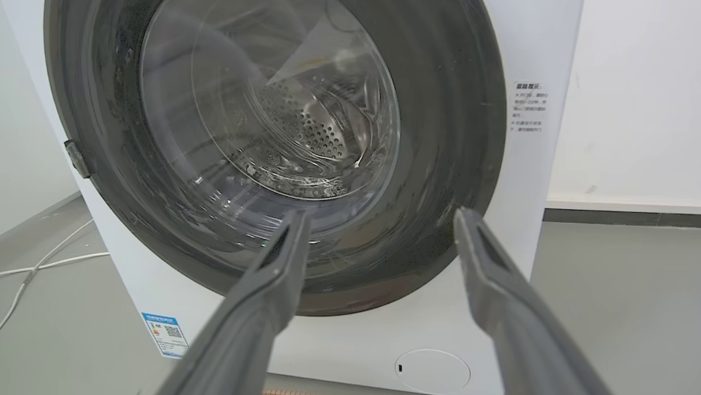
Query: How far does the camera sit from the spot at pixel (626, 50)?
Options: 30.7 inches | 54.6 inches
Result: 30.7 inches
Query: How far is the spot at pixel (561, 53) to the spot at pixel (295, 334)?
Options: 20.3 inches | 10.0 inches
Result: 20.3 inches
Query: From the camera's point of view, is the spot at pixel (383, 175) more than 20 inches away?
Options: No | Yes
Result: No
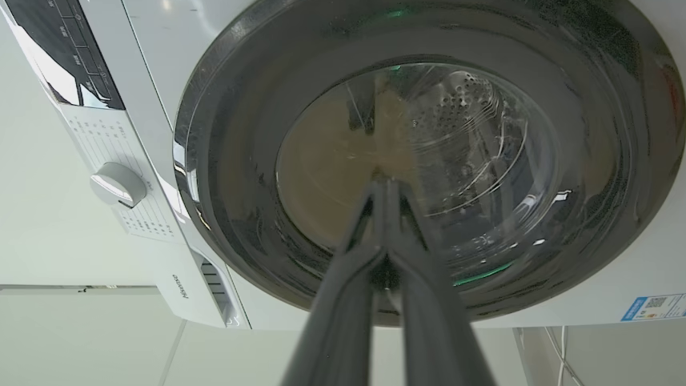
Query: How far does the camera sit from the spot at pixel (176, 290)?
Options: 24.3 inches | 46.2 inches
Result: 24.3 inches
Query: How far is the spot at pixel (294, 44) to the spot at pixel (607, 142)?
Options: 11.4 inches | 3.9 inches | 6.7 inches
Result: 11.4 inches
Query: From the camera's point of view, is the spot at pixel (294, 80) more than 22 inches away?
Options: Yes | No
Result: No
